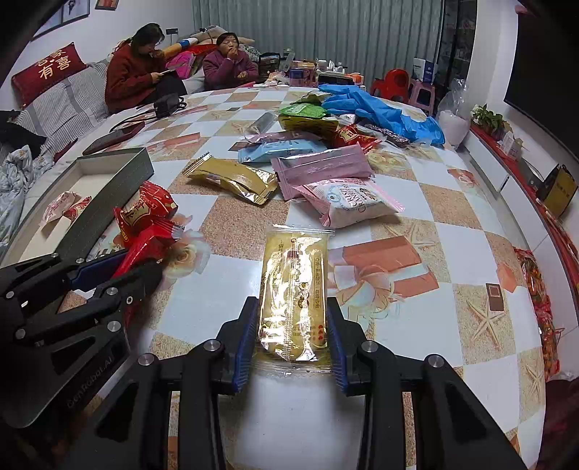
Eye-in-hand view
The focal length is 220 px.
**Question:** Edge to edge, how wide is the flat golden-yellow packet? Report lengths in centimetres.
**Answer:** 3.5 cm or so.

